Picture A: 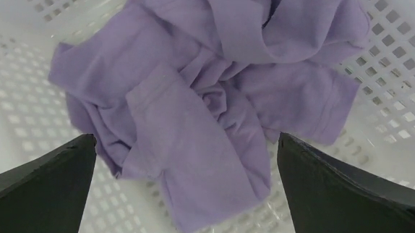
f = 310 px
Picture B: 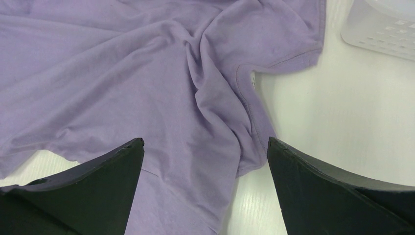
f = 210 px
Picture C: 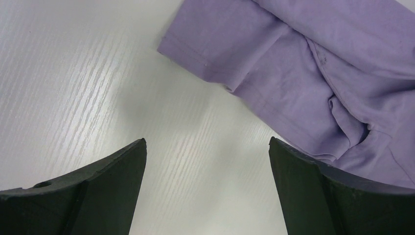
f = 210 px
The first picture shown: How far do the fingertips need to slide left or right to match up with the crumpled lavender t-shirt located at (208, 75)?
Right 1.7 cm.
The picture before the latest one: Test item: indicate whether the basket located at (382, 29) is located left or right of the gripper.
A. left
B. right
B
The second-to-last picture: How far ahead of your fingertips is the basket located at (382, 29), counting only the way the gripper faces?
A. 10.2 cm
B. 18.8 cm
A
